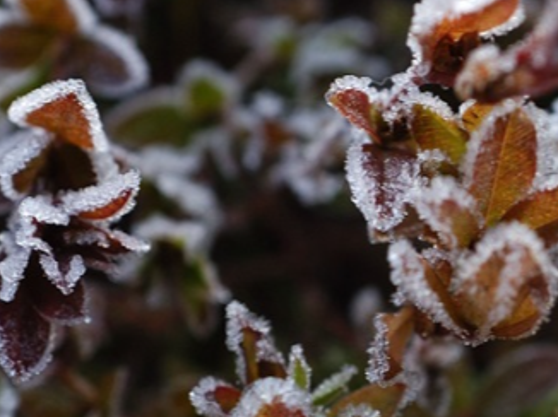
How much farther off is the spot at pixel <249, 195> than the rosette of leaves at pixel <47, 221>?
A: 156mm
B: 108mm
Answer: B: 108mm
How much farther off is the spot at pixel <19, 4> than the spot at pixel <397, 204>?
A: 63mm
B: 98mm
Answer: A: 63mm
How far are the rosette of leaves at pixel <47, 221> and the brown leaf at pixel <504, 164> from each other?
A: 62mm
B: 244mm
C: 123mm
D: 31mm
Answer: A: 62mm
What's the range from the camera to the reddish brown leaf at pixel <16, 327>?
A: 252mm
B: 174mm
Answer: A: 252mm
